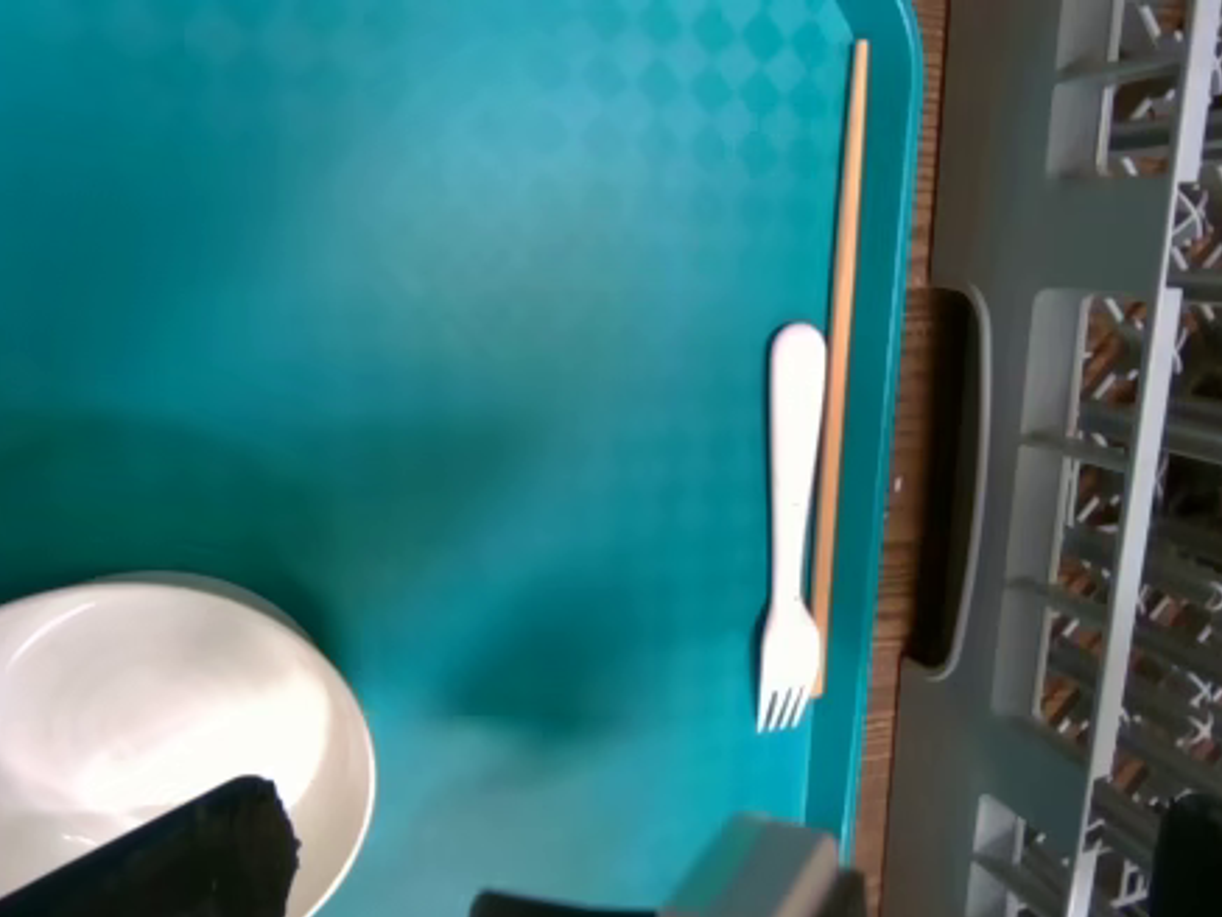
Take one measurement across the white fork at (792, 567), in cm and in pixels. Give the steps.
True size ~ 15.9 cm
Endpoints: (787, 729), (801, 326)
Size in the image = sqrt((801 - 787)**2 + (729 - 326)**2) = 403 px
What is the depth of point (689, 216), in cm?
30.0
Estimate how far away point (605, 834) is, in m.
0.347
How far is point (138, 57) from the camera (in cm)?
23.2
